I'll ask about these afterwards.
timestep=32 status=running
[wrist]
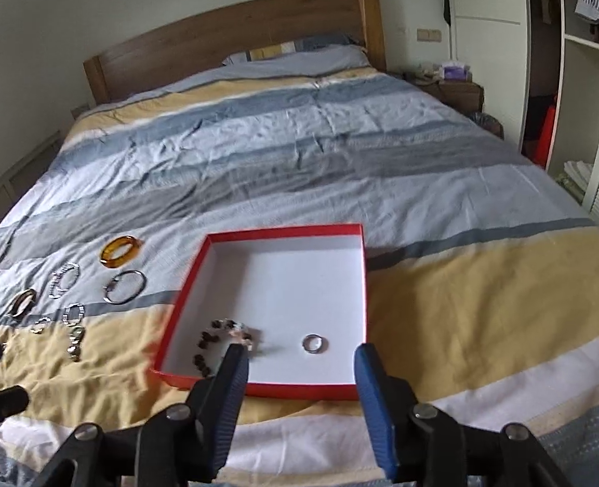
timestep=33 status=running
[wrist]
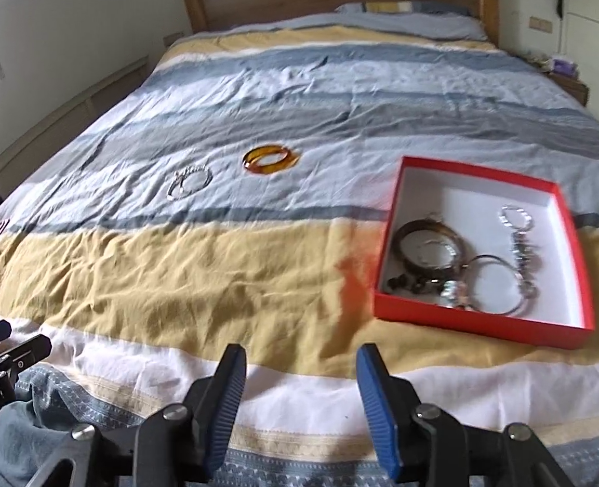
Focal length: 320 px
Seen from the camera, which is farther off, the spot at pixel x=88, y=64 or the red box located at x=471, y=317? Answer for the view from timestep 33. The spot at pixel x=88, y=64.
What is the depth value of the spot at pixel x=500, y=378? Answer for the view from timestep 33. 19 cm.
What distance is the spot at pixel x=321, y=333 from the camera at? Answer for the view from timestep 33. 25 cm.
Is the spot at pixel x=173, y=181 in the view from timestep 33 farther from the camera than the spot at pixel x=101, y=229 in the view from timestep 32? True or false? False.
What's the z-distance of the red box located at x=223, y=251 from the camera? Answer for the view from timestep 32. 43 cm.
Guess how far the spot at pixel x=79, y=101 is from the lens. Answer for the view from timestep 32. 168 cm.
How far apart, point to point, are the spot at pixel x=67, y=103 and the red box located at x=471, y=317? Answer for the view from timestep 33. 197 cm.
